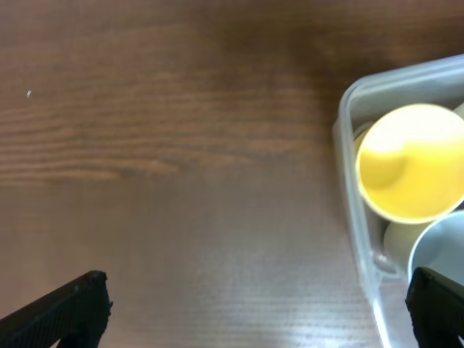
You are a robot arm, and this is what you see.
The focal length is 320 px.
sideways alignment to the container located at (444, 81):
Right: 124 mm.
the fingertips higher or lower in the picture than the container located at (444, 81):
Lower.
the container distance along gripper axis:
137 mm.
